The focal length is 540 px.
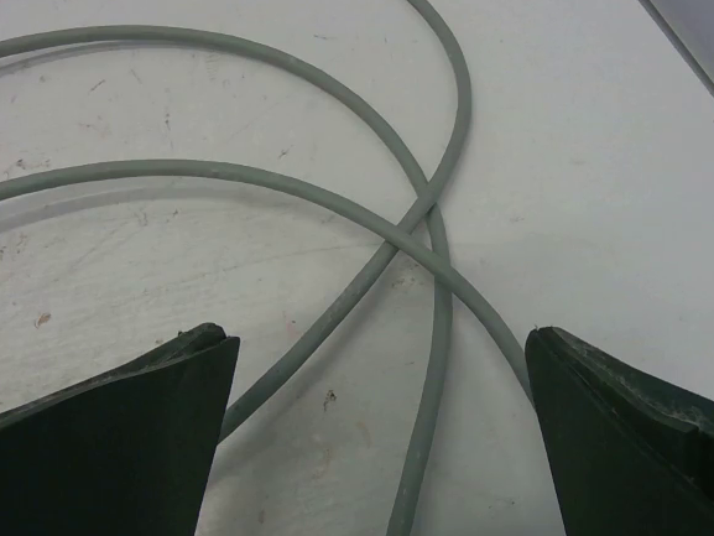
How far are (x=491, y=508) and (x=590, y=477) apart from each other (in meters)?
0.075

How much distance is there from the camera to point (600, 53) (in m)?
0.271

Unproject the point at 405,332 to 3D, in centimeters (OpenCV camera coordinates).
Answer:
(1.8, 2.4, 19.7)

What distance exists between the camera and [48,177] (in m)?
0.224

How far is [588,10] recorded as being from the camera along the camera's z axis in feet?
0.946

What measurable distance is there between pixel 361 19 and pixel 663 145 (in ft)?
0.533

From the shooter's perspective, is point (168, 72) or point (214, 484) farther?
point (168, 72)

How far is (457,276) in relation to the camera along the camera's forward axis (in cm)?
20.0

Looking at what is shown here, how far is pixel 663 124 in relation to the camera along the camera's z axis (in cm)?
24.7

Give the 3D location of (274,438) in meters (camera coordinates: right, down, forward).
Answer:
(-0.027, 0.056, 0.178)

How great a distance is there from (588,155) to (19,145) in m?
0.250

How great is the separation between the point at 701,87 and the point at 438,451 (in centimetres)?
22.8

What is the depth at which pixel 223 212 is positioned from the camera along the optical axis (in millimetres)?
222

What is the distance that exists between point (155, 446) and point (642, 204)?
0.212 metres

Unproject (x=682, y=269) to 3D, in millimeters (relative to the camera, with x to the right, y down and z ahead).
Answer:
(133, 0, 209)

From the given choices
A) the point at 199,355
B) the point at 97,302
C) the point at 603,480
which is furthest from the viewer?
the point at 97,302

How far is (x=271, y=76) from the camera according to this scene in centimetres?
25.9

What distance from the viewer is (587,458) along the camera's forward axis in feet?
0.340

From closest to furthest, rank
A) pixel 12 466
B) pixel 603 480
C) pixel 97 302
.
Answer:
pixel 12 466 → pixel 603 480 → pixel 97 302

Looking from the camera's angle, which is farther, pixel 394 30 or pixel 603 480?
pixel 394 30

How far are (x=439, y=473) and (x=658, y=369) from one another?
0.297ft

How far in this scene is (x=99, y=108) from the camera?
9.76 inches

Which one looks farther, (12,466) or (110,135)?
(110,135)
